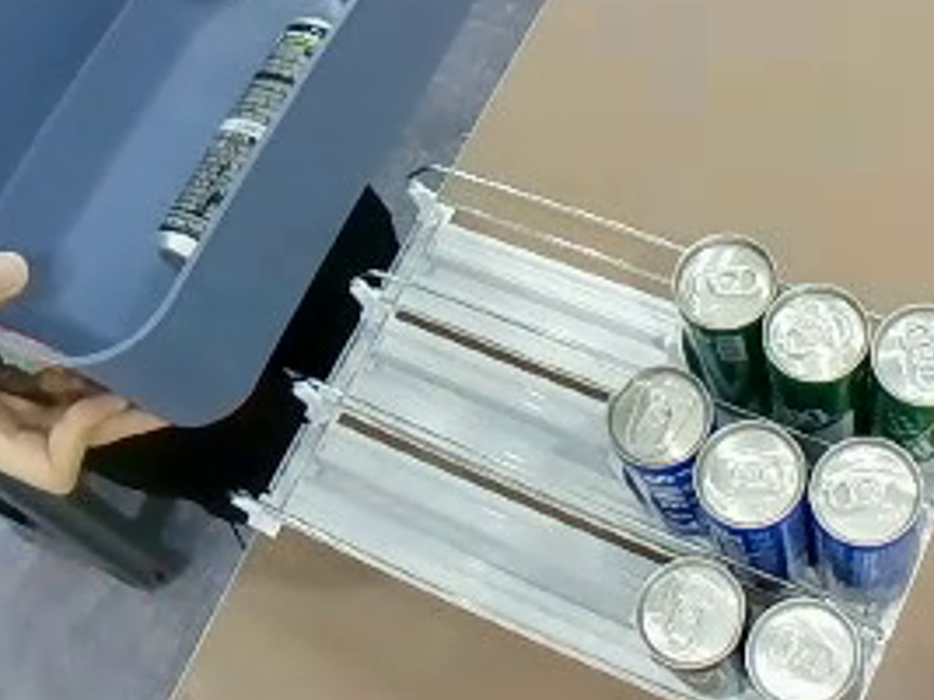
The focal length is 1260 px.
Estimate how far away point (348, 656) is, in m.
0.718
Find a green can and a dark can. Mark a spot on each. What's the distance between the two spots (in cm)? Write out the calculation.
Green can: pixel (925, 341), depth ≈ 57.9 cm
Dark can: pixel (659, 411), depth ≈ 59.3 cm
Difference across the image ≈ 12.9 cm
Depth difference = 59.3 - 57.9 = 1.4 cm
Straight-line distance = √(difference across the image² + depth difference²) = √(12.9² + 1.4²) = 13.0 cm
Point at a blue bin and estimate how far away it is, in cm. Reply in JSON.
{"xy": [61, 113], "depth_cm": 60.1}
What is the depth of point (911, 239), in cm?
75.5
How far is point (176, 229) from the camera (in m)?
0.565
